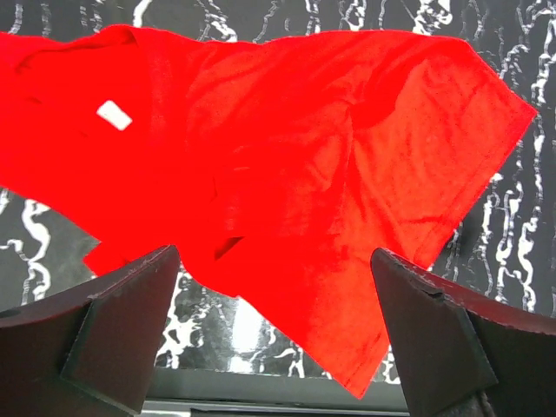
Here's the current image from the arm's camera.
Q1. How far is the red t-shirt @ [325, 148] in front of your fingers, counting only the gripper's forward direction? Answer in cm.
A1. Moving straight along its axis, the tool tip reaches the level of the red t-shirt after 22.9 cm.

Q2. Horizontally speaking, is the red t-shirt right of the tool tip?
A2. Yes.

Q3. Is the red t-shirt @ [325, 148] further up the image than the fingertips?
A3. Yes.

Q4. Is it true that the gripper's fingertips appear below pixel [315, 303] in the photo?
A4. No.

